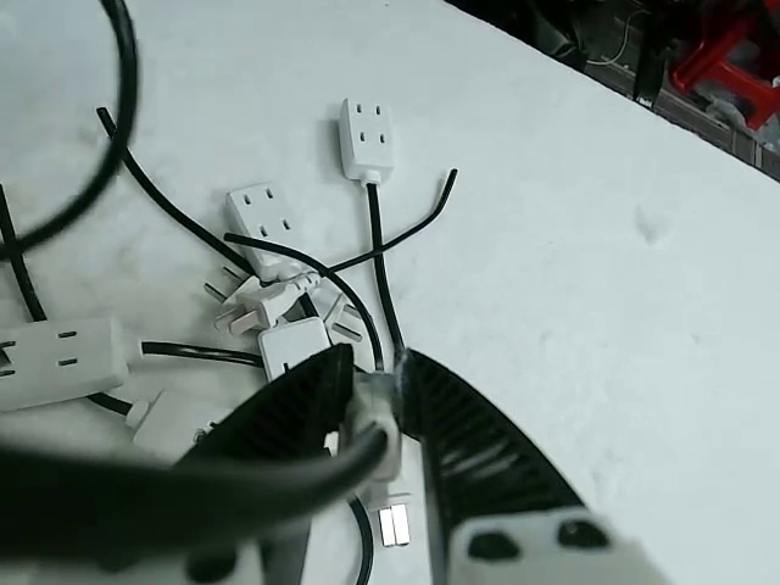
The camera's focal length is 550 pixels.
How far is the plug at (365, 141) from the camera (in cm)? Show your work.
Real size: about 3.1 cm
Endpoints: (340, 141), (393, 141)
Size in the image = 393 - 340 = 53 px
Depth = focal length * real size / size in the image = 550 * 3.1 / 53 = 32.2 cm
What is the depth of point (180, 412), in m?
0.225
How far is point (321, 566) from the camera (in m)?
0.232
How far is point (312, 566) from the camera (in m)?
0.231
